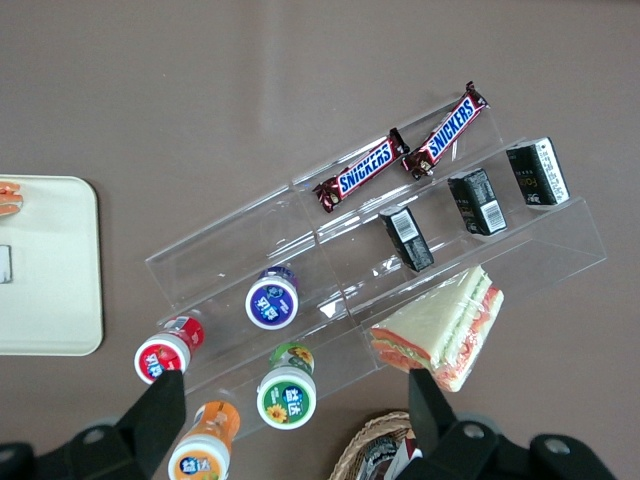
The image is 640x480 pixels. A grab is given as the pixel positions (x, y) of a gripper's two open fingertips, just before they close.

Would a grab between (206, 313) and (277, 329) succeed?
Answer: No

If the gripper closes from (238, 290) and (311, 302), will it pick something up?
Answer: Yes

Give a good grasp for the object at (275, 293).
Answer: [[244, 283], [306, 309]]

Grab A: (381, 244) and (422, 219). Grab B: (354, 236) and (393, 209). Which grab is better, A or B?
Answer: A

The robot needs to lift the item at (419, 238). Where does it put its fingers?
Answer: [[385, 246], [422, 226]]

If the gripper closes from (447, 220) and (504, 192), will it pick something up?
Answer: Yes

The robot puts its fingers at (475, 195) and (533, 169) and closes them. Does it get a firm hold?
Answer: No

